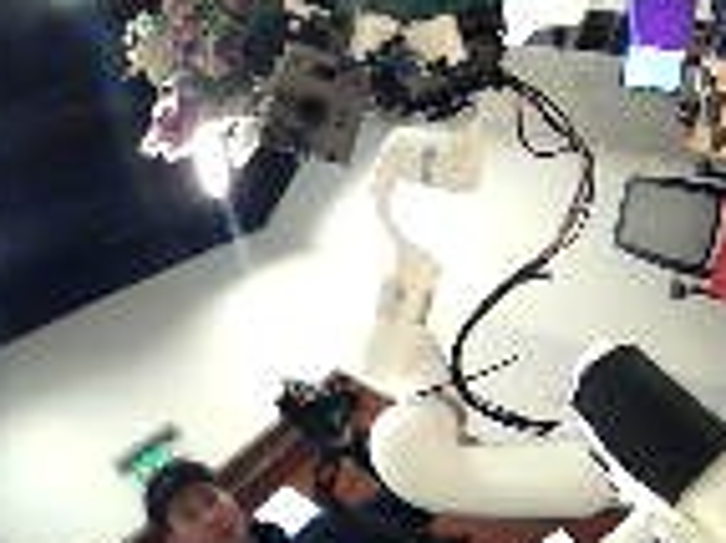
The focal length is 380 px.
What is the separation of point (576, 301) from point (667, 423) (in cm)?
198.5

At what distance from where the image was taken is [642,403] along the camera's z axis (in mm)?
169

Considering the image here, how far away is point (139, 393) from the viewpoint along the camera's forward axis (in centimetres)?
182.4

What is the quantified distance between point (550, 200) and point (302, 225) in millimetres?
1883

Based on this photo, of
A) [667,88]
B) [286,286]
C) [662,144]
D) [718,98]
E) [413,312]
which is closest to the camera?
[413,312]

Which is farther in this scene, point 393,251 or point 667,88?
point 667,88

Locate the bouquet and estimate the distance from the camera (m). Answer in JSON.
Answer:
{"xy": [231, 27], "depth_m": 0.282}

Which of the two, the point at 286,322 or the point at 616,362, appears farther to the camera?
the point at 286,322

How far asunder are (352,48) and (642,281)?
7.124 feet

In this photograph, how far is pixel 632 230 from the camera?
5.446 feet

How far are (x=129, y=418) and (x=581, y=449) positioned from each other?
6.361 feet

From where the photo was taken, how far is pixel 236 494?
5.278 ft

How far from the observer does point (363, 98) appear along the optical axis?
0.26m

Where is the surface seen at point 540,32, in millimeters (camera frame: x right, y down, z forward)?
(1536, -2115, 2752)

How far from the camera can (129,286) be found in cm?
248.9

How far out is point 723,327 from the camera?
1499 millimetres

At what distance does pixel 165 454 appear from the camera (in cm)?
159.5

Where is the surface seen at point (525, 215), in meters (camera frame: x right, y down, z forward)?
(0.984, -0.321, 2.191)
